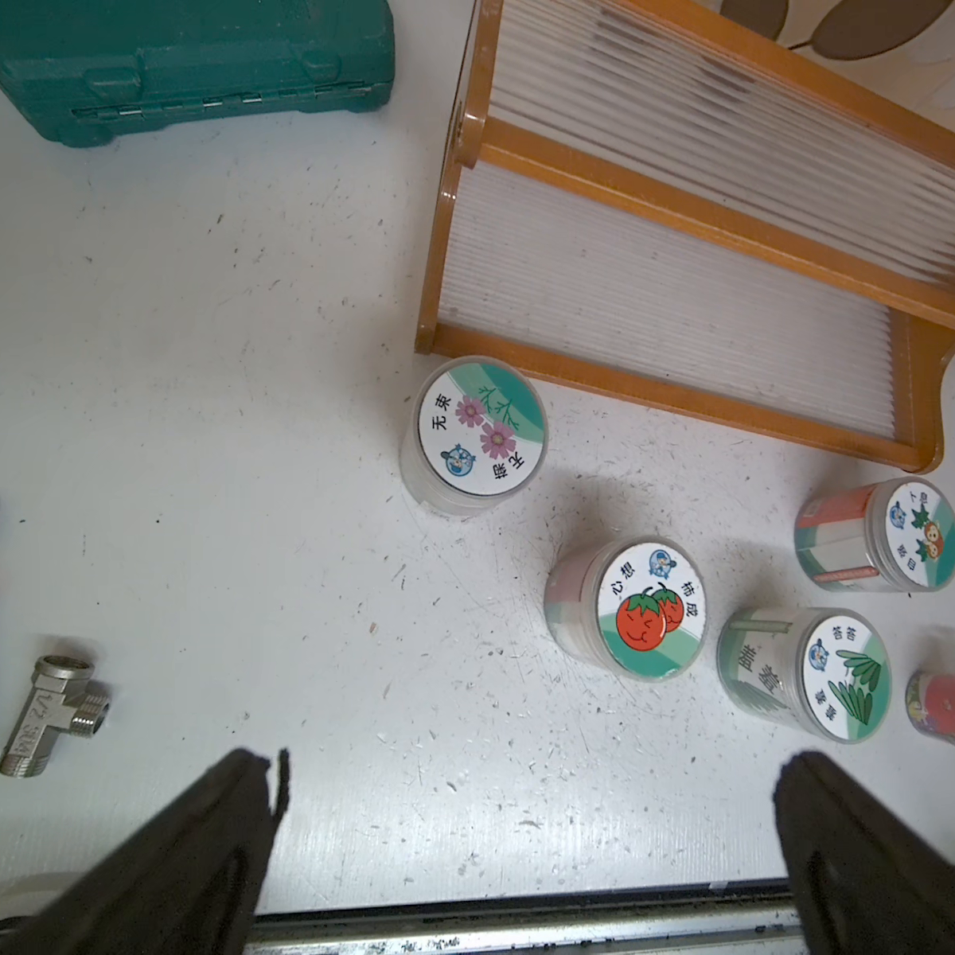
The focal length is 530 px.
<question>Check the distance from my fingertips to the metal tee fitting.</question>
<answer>roughly 31.5 centimeters</answer>
